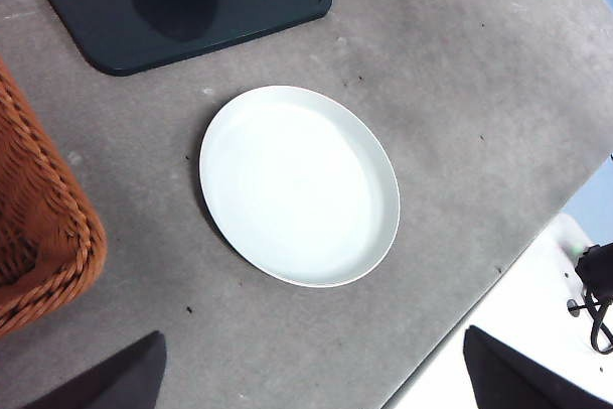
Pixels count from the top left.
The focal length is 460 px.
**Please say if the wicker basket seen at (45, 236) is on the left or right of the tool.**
Going by the photo, left.

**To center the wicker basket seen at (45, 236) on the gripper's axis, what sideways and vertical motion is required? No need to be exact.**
You'd move 17 centimetres to the left and 3 centimetres down.

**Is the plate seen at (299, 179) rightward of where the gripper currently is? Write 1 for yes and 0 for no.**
0

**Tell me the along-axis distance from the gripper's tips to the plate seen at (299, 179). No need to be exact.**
Estimated 29 centimetres.

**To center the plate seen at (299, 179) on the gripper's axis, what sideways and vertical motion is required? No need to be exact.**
To center the plate seen at (299, 179) on the tool axis, the gripper moves 2 centimetres to the left and 3 centimetres down.

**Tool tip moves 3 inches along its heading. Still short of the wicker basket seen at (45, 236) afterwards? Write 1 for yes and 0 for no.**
1

